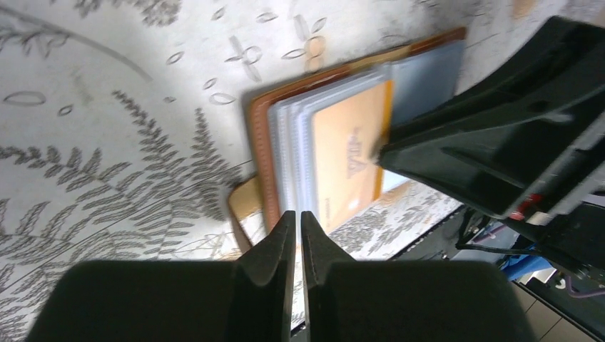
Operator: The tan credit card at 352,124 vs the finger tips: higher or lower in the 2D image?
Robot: higher
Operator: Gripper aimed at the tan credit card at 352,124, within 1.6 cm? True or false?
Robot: false
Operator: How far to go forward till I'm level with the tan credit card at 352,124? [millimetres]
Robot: 39
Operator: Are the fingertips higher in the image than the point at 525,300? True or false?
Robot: true
